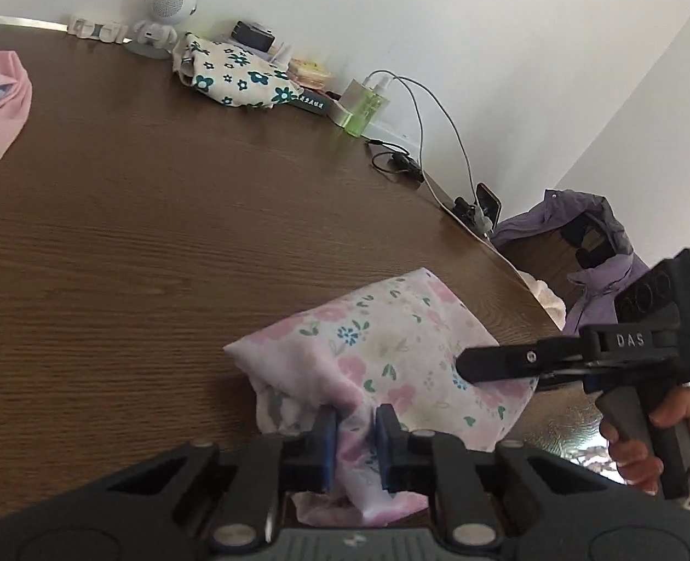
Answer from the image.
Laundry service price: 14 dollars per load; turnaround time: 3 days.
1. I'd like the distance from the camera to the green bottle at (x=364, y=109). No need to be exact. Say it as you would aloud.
sixty-eight centimetres
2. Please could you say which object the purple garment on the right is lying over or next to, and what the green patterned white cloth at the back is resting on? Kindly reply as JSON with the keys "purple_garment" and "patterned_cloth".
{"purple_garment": "next to the table", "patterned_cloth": "on the table"}
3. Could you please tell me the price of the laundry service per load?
The laundry service costs 14 dollars per load.
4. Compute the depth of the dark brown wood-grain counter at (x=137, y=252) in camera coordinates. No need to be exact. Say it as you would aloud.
twenty-two centimetres
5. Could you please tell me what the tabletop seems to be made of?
It seems to be made of wood, or a material with a wood-grain finish.
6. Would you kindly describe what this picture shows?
A black gripper holds a crumpled pink and white floral cloth over a dark brown table, with a hand holding another black gripper on the right and various small items along the wall at the back.
